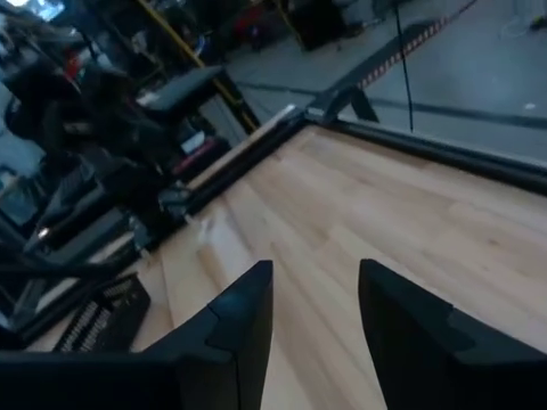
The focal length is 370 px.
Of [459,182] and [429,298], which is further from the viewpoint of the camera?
[459,182]

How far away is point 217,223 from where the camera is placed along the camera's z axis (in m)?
0.665

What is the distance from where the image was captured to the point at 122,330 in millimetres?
506

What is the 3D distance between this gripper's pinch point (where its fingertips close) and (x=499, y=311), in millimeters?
242

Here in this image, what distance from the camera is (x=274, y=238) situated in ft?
1.734

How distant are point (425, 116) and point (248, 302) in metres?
2.431

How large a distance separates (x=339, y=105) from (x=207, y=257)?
0.355 meters

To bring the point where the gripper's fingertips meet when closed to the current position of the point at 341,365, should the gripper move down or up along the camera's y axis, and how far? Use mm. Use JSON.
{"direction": "down", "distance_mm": 119}

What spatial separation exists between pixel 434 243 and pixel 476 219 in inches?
1.82

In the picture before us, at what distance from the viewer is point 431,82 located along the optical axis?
8.191ft

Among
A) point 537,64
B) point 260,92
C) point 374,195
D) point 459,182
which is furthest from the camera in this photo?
point 260,92

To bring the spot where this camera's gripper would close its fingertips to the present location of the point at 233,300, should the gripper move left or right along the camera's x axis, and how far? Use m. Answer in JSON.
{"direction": "left", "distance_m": 0.021}

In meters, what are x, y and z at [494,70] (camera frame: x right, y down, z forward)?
(1.314, -0.804, 2.183)

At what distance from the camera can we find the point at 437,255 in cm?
35.0

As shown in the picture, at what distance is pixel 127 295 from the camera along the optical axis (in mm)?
537

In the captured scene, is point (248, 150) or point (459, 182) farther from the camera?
point (248, 150)

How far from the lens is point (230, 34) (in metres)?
5.107

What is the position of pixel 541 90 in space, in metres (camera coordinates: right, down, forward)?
(1.333, -0.569, 1.811)

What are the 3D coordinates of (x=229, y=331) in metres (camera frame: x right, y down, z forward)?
(-0.007, 0.022, 0.063)

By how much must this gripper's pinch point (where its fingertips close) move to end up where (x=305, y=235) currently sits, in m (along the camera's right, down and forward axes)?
(0.030, 0.020, 0.383)

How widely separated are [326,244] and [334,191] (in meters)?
0.107

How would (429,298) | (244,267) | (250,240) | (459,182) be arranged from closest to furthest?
1. (429,298)
2. (459,182)
3. (244,267)
4. (250,240)

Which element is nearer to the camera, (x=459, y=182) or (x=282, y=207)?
(x=459, y=182)

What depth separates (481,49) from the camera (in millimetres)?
2439

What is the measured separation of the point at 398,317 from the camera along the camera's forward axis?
7.9 cm

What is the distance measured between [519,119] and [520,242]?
1795mm

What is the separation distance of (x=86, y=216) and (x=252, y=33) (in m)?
4.821
